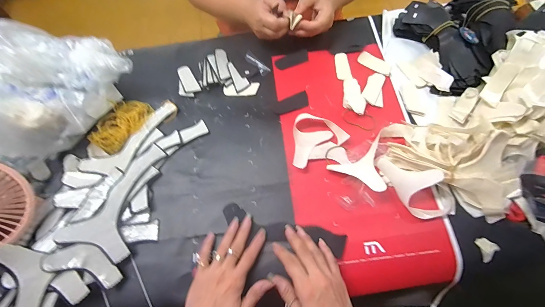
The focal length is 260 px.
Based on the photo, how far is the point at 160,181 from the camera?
435 millimetres

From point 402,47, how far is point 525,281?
3.283ft

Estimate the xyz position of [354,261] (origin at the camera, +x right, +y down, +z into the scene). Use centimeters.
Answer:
(11.9, 15.7, 37.2)

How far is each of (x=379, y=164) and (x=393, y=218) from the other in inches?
3.44

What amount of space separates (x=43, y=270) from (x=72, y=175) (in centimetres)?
13.9

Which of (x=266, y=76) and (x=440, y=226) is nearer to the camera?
(x=440, y=226)

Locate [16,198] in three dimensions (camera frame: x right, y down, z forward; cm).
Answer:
(-34.7, 6.1, 34.9)

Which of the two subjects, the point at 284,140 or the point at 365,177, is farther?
the point at 284,140

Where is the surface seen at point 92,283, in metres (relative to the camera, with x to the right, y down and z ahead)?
(-0.250, 0.181, 0.360)

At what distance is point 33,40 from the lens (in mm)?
407

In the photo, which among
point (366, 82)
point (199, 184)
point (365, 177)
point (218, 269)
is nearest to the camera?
point (218, 269)

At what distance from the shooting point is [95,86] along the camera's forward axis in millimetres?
434

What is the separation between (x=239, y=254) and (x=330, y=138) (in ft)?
0.785

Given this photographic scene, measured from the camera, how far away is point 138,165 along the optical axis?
0.427 metres

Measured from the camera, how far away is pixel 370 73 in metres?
0.492

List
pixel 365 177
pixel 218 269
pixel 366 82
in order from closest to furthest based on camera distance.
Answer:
pixel 218 269, pixel 365 177, pixel 366 82

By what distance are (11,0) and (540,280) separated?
289.0 centimetres

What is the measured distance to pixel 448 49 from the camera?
1.497 feet

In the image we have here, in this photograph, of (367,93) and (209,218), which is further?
(367,93)

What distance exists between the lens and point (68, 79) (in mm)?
424

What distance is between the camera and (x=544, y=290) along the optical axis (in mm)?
897

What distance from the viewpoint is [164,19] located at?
1852 mm

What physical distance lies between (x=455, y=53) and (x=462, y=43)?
0.021 meters
